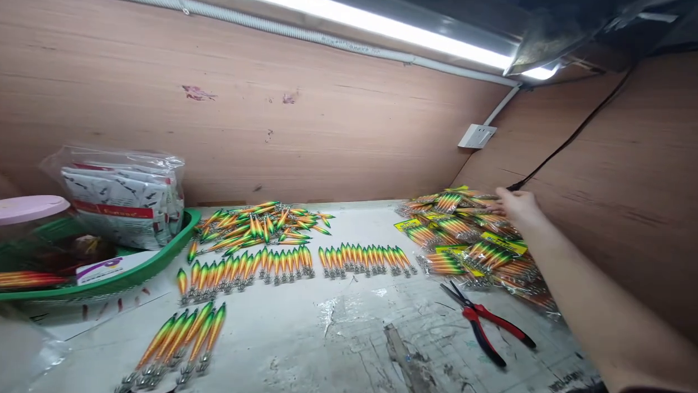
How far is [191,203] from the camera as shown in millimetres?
488

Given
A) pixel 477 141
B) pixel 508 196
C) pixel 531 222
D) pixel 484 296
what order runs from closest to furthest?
pixel 531 222 < pixel 508 196 < pixel 484 296 < pixel 477 141

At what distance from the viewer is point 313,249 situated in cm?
46.6

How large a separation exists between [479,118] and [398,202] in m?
0.455

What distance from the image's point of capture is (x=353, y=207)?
2.306 feet

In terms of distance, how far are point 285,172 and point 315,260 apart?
1.065ft

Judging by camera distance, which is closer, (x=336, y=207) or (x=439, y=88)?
(x=439, y=88)

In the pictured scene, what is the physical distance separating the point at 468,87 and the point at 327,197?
0.554 m

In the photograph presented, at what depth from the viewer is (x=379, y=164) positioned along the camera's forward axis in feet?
1.864

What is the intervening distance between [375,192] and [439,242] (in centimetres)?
29.3

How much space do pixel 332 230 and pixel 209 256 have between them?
32.3cm

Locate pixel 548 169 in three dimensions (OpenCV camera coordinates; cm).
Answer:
(52.3, -9.4, 47.4)

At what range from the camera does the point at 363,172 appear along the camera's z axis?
57.4 cm

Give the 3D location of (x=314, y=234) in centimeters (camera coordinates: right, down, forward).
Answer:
(-10.4, 15.1, 52.6)

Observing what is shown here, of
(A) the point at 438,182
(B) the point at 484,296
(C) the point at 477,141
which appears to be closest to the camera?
(B) the point at 484,296

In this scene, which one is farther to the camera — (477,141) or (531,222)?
(477,141)

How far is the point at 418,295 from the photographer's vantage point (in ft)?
1.272

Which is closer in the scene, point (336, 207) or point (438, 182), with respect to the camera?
point (336, 207)

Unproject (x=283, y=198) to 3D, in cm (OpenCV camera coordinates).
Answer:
(-21.2, 0.9, 55.6)

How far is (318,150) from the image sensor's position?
0.474m

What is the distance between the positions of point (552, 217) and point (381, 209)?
0.484 m

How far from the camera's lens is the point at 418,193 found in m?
0.748

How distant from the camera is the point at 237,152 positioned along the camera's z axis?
0.419m
